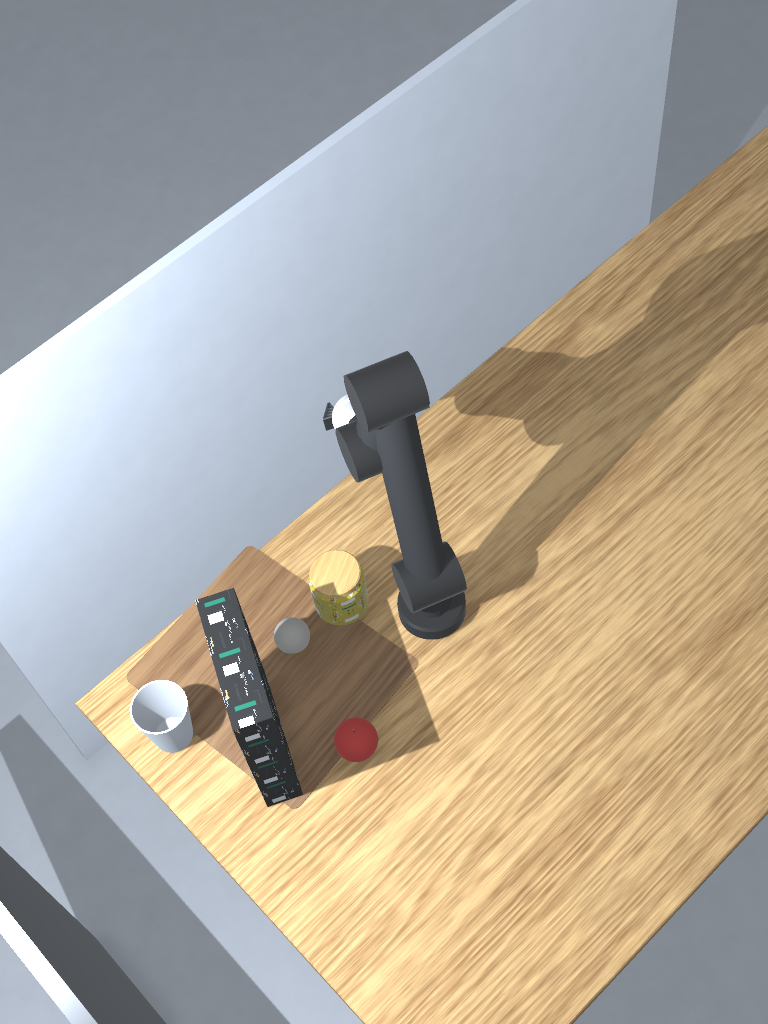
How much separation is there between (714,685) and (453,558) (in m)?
0.442

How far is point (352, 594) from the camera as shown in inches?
82.32

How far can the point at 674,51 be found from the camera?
4.004 m

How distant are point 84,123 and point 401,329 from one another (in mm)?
1721

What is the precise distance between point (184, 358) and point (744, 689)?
1078 mm

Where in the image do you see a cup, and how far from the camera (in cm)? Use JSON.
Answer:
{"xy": [163, 714], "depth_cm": 208.6}

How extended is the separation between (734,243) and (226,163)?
185.2cm

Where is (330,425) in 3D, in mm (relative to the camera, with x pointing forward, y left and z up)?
(2060, 81, 131)

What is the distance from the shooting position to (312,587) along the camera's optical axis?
2.102m

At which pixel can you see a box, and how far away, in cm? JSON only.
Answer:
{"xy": [248, 697], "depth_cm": 178.3}

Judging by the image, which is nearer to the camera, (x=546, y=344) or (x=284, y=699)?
(x=284, y=699)

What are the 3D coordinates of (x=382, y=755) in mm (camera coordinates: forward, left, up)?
(2047, 2, -366)

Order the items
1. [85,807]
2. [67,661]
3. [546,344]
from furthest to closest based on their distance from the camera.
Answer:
[85,807] > [67,661] > [546,344]

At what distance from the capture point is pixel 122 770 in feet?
9.767

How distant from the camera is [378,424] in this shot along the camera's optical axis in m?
1.786

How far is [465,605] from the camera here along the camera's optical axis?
7.003ft

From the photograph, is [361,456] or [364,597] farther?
[364,597]

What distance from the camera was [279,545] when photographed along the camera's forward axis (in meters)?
2.250

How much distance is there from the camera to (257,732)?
1.789 meters
